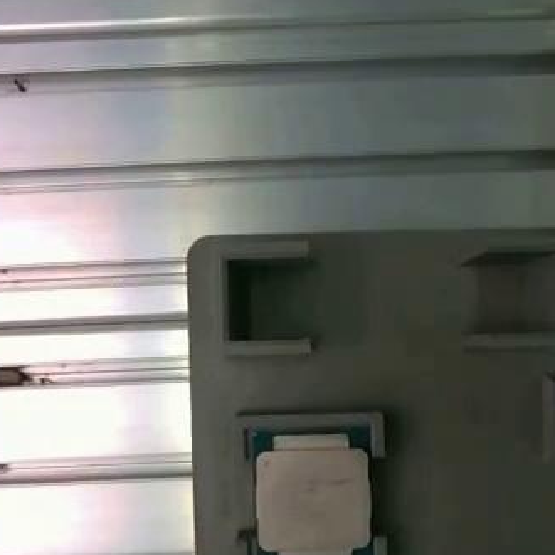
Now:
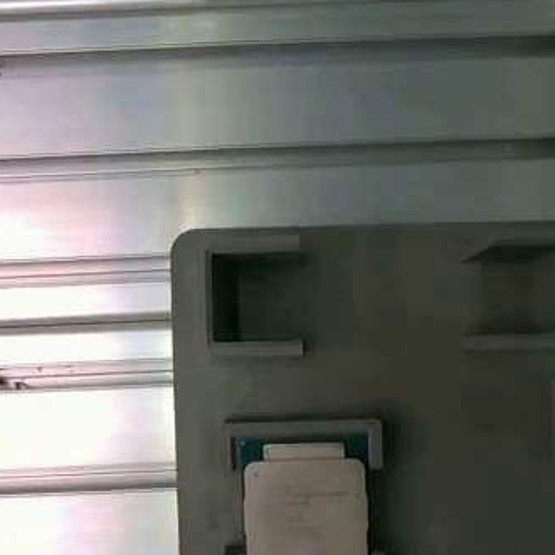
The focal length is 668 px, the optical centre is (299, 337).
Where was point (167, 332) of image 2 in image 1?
[182, 331]
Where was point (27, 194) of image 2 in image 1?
[52, 202]
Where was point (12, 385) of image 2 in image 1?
[38, 381]
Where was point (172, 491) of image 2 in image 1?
[188, 480]
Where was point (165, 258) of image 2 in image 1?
[179, 262]
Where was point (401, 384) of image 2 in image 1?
[401, 380]
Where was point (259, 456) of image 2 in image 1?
[270, 447]
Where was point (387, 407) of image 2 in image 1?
[389, 402]
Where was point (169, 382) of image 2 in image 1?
[184, 378]
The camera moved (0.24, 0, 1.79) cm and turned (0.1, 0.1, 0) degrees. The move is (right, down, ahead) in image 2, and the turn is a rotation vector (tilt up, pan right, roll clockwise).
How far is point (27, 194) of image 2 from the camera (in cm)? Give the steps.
Match in image 1: (52, 202)
Lens distortion: small
Without the rotation = (52, 202) rotated by (-0.1, -0.1, 0) degrees = (51, 203)
Parallax in x = 51 - 27 = 24 px
Pixels from centre = 51 - 299 = -248 px
Depth = (focal length × move right - pixels from centre × move ahead) / parallax = (668 × 0.24 - (-248) × 1.79) / 24 = (160.32 - (-443.92)) / 24 = 604.24 / 24 = 25.2 cm
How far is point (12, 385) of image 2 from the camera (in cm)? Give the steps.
Match in image 1: (38, 381)
Lens distortion: small
Without the rotation = (38, 381) rotated by (-0.1, -0.1, 0) degrees = (37, 382)
Parallax in x = 37 - 12 = 25 px
Pixels from centre = 37 - 299 = -262 px
Depth = (focal length × move right - pixels from centre × move ahead) / parallax = (668 × 0.24 - (-262) × 1.79) / 25 = (160.32 - (-468.98)) / 25 = 629.3 / 25 = 25.2 cm
